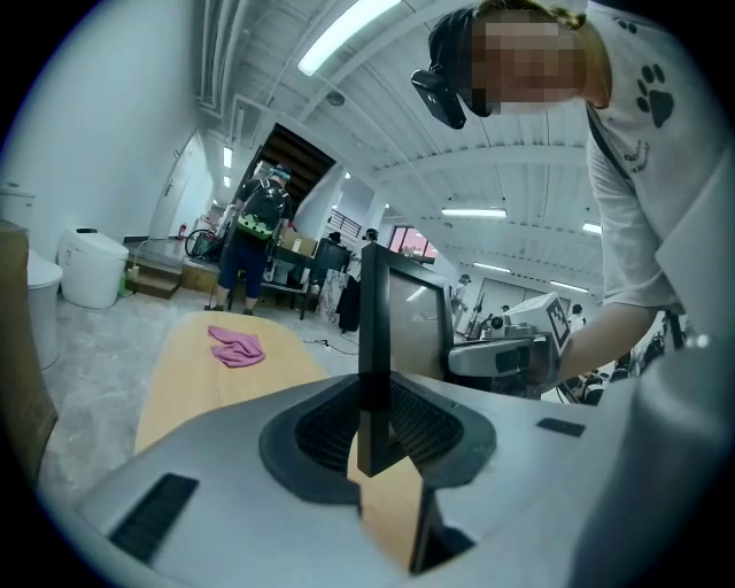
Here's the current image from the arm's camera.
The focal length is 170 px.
[request] how far the backpack at (258, 236) from the pink cloth at (238, 346)
[reply] Roughly 1.13 metres.
[request] how far the point at (296, 151) from the point at (443, 267)
[reply] Roughly 4.69 metres.
[request] how far the point at (236, 234) from the point at (443, 315)
[reply] Roughly 1.71 metres.
[request] how far the point at (441, 317) from the point at (433, 199)
[reply] Roughly 3.58 metres.
